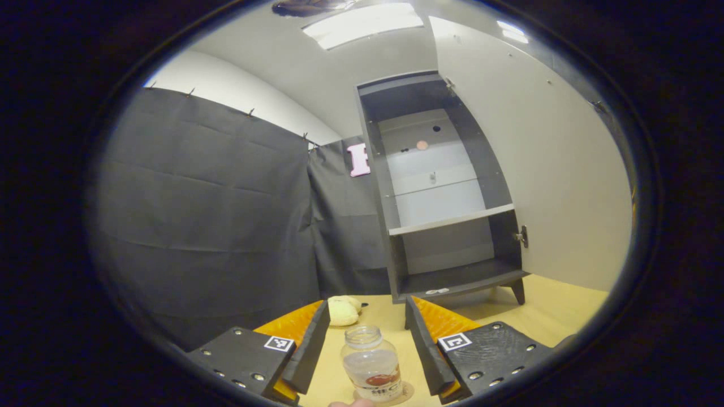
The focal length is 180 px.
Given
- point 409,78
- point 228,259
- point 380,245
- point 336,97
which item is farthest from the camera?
point 336,97

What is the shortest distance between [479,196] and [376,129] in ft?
1.806

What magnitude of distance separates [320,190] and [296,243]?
0.485 meters

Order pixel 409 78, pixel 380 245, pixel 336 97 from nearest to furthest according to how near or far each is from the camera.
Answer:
pixel 409 78
pixel 380 245
pixel 336 97

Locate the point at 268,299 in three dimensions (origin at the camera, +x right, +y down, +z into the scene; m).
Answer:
(-0.505, 0.581, 0.772)

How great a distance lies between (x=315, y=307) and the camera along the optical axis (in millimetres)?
124

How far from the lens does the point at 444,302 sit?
0.534 meters

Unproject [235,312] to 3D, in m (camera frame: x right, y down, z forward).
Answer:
(-0.626, 0.609, 0.584)

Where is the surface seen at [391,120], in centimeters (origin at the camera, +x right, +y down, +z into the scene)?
(15.9, -49.9, 82.5)

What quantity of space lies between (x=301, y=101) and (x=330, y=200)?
6.401ft

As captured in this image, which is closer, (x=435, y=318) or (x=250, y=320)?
(x=435, y=318)

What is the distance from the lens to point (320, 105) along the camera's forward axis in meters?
2.268

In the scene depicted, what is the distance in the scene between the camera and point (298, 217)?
1163 mm

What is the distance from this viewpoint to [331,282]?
1094mm

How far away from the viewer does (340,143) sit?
4.863 feet

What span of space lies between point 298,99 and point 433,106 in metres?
2.126

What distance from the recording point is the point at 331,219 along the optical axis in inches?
47.49

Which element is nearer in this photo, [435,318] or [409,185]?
[435,318]

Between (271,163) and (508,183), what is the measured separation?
1.309 meters

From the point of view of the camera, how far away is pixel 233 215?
79.9 centimetres

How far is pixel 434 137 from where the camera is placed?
73.9 cm

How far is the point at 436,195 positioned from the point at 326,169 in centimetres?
94.6

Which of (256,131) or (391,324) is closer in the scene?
(391,324)
